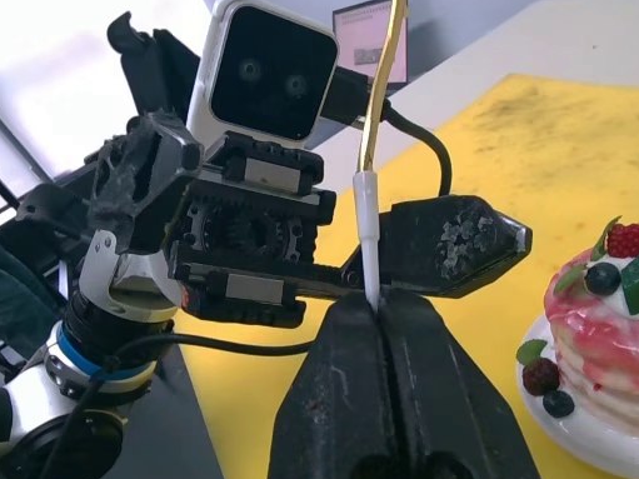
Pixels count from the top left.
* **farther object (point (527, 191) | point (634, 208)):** point (527, 191)
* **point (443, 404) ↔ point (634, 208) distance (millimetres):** 346
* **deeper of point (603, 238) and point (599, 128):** point (599, 128)
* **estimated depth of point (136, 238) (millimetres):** 152
